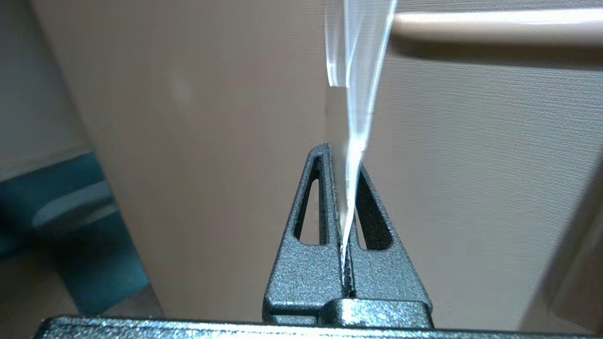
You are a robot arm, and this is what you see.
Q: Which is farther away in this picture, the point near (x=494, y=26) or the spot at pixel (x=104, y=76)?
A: spot at pixel (x=104, y=76)
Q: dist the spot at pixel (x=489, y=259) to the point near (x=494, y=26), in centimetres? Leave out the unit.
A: 13.9
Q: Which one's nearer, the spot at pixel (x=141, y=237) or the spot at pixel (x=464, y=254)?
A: spot at pixel (x=464, y=254)
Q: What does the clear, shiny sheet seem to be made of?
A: plastic
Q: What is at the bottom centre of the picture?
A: black gripper fingers
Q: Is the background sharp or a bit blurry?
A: a bit blurry
